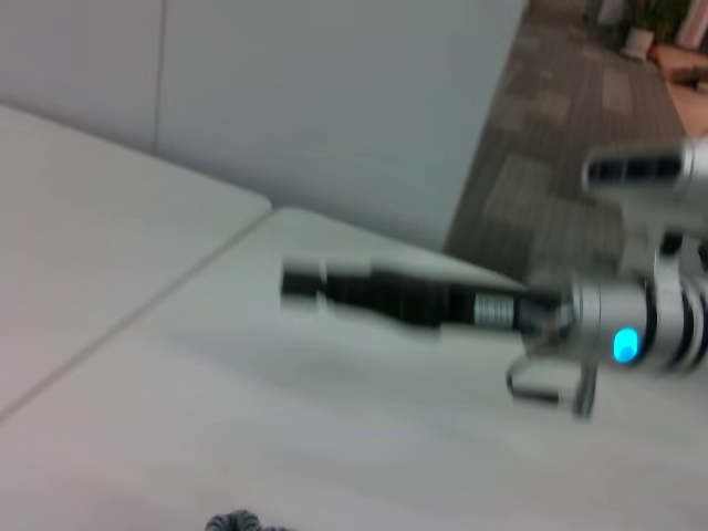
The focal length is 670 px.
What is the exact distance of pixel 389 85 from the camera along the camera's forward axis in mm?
712

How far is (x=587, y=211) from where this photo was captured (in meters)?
2.995

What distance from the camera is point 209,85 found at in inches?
30.68

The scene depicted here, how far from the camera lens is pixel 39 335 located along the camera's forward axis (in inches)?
20.13

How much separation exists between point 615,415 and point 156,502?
372mm

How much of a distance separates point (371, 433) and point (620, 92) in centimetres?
535.8

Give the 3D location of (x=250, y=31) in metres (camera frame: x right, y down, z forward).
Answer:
(-0.104, -0.257, 0.734)

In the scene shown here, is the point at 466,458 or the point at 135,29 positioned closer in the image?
the point at 466,458

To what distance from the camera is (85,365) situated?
49.2 cm

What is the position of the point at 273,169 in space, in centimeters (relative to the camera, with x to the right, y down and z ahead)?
(-8.7, -11.8, 80.2)

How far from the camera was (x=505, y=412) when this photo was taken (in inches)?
21.24

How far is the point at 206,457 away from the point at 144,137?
0.518 meters

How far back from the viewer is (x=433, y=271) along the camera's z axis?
72.0cm

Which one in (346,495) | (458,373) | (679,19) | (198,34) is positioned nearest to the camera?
(346,495)

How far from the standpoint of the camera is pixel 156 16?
2.499ft

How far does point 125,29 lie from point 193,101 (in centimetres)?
10.8

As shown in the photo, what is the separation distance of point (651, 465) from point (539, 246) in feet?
7.068

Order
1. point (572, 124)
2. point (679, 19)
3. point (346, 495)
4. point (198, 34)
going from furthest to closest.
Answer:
point (679, 19), point (572, 124), point (198, 34), point (346, 495)

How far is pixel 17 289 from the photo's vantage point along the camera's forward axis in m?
0.555

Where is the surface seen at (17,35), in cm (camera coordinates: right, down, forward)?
(-40.3, -28.6, 83.3)

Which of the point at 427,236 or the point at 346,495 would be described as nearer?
the point at 346,495

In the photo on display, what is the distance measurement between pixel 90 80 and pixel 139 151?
10.0 cm
